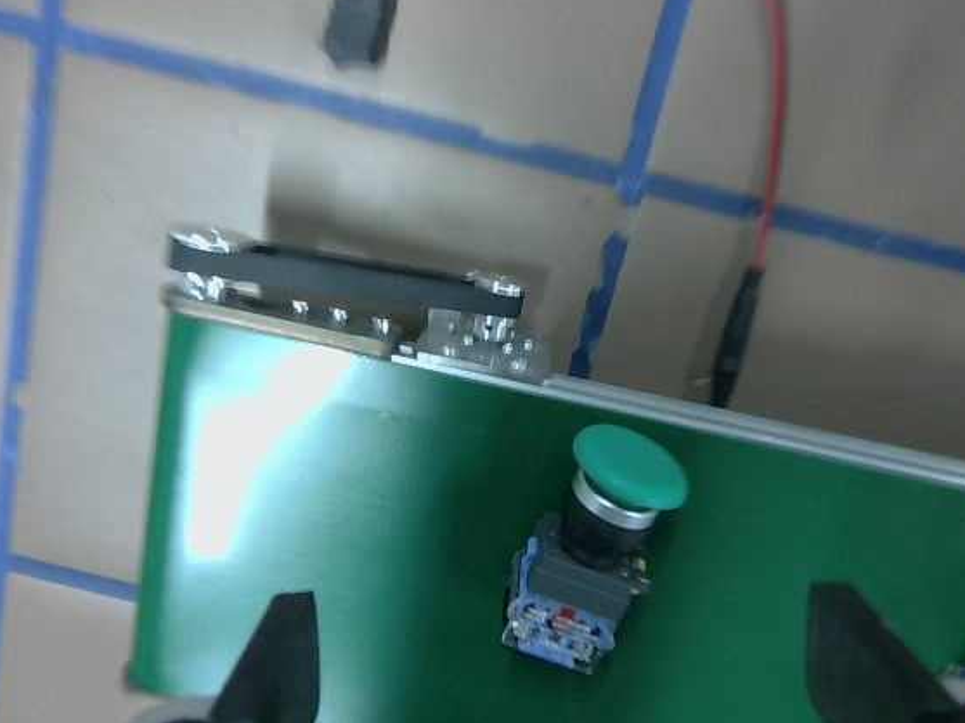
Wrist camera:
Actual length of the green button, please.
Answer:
38 mm.
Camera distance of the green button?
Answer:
255 mm.
